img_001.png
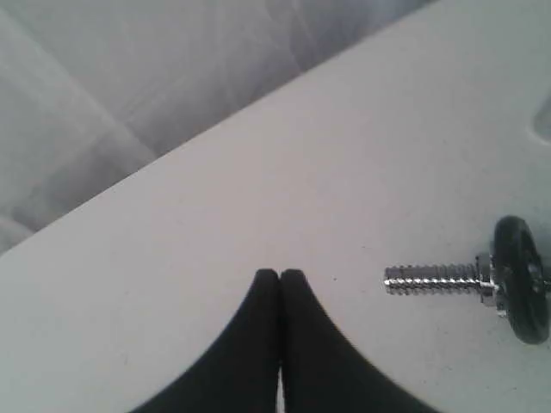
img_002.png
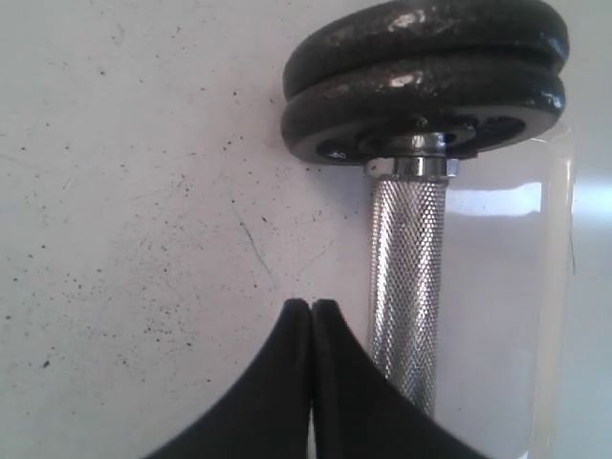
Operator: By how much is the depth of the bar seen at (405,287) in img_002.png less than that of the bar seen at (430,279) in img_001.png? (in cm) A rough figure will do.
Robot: 21 cm
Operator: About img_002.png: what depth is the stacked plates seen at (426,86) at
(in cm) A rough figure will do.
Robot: around 13 cm
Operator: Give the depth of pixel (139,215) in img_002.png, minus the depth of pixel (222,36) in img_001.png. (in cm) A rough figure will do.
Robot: -45 cm
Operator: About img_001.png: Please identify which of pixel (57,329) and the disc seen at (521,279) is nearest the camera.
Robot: the disc seen at (521,279)
